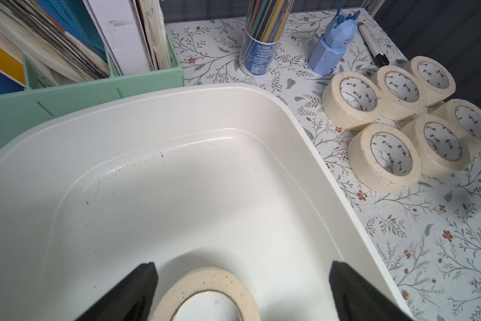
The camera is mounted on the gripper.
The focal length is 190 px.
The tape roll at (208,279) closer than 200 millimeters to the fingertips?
yes
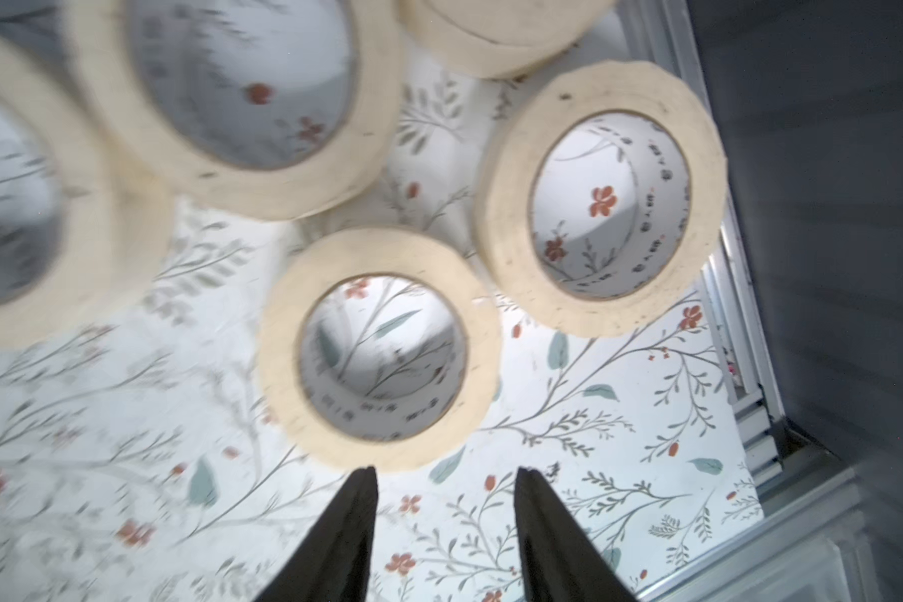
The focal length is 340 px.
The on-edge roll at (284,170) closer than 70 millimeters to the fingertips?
no
